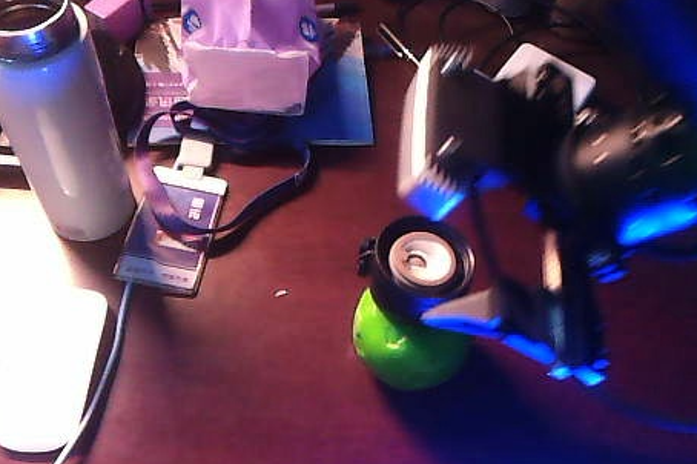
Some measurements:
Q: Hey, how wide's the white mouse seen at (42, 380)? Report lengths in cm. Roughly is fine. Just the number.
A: 6
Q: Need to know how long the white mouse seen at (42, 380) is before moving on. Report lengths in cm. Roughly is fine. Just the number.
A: 11
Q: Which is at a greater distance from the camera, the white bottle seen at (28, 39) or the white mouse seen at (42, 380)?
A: white mouse
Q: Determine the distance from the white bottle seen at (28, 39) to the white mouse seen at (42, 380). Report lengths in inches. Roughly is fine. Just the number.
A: 9
